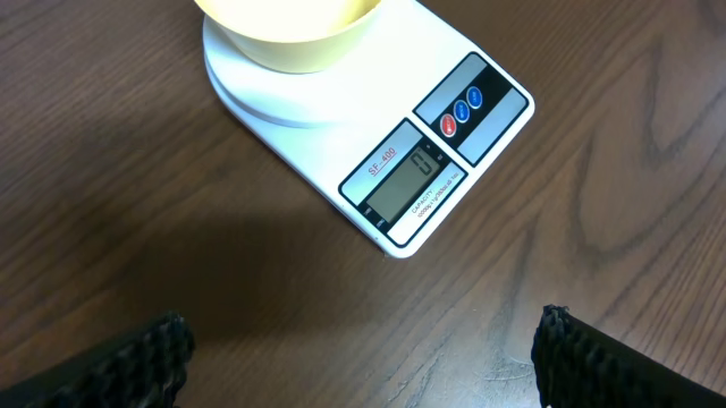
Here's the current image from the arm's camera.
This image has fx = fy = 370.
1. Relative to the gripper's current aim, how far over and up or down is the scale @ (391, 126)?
0.017 meters to the right, 0.013 meters up
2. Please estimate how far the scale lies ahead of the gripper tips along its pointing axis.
Roughly 0.166 meters
